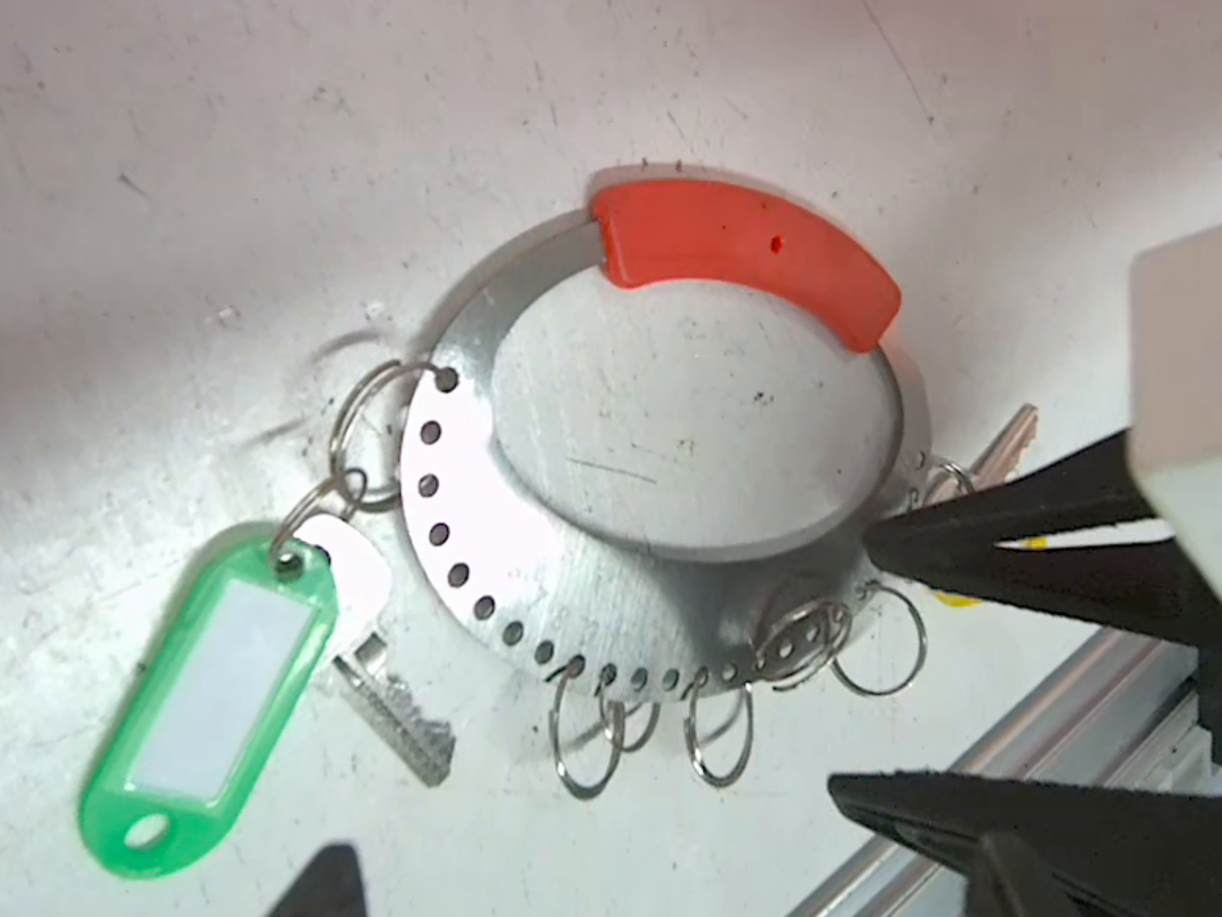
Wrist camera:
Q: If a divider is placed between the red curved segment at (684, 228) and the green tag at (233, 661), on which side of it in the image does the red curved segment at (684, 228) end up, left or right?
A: right
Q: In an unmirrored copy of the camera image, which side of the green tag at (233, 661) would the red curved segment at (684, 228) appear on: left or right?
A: right
